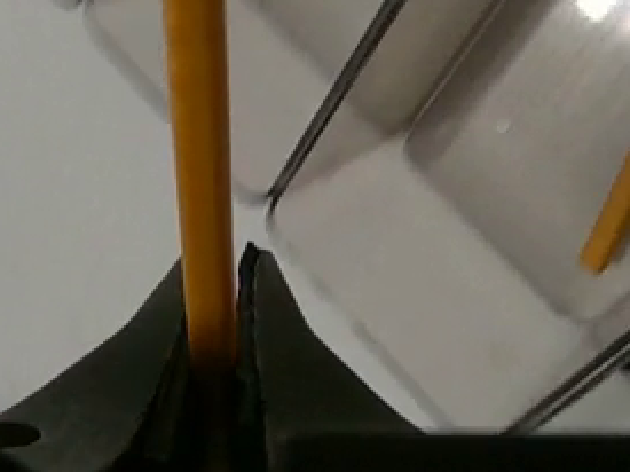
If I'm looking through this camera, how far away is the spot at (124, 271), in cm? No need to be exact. ~39 centimetres
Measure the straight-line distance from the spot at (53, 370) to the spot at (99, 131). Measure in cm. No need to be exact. ~16 centimetres
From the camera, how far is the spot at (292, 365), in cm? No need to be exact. ~10 centimetres
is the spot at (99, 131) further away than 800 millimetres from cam No
